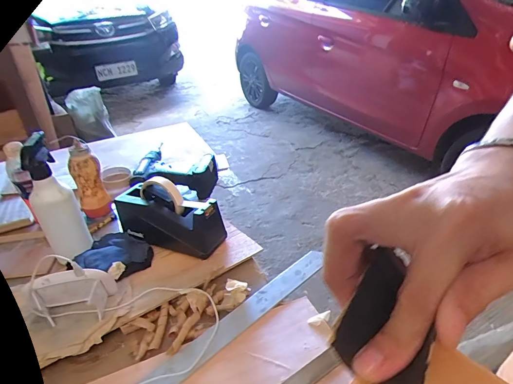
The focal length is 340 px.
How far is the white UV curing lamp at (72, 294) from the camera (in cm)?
50.2
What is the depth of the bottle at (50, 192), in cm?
62.0
